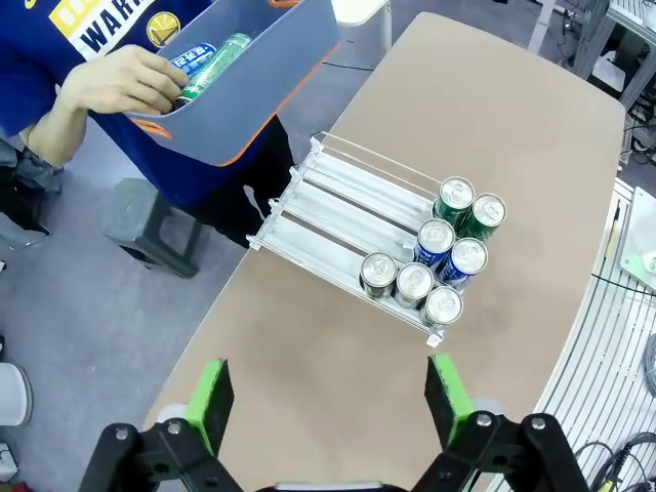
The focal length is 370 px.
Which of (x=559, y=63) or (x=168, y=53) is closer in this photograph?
(x=168, y=53)

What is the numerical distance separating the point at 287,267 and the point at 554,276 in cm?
49.1

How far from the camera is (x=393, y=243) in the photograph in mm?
643

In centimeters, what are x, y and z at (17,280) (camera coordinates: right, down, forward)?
(-217.3, 12.8, 185.9)

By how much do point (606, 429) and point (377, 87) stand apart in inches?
36.68

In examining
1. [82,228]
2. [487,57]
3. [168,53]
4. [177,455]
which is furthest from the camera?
[82,228]

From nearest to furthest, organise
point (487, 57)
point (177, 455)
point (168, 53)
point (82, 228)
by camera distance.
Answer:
point (177, 455)
point (168, 53)
point (487, 57)
point (82, 228)

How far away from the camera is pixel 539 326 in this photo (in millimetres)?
575

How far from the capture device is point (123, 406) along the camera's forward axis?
1.555 m

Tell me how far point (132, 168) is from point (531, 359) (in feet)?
7.111

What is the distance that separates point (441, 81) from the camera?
0.723m

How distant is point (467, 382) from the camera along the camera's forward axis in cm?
57.0

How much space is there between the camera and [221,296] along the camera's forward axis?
2.182ft

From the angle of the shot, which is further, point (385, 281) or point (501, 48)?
point (501, 48)

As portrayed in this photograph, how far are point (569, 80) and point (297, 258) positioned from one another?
2.535ft

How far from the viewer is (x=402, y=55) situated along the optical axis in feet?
2.477

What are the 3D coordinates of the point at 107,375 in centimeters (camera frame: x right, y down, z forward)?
(-118.8, 59.4, 160.9)

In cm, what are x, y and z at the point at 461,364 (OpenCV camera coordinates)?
(21.3, 17.2, 57.9)

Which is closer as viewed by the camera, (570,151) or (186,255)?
(570,151)

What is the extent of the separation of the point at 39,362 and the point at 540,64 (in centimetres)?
273.7

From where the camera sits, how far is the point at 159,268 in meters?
1.721

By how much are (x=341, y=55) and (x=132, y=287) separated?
1.672m

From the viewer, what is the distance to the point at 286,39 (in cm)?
41.4
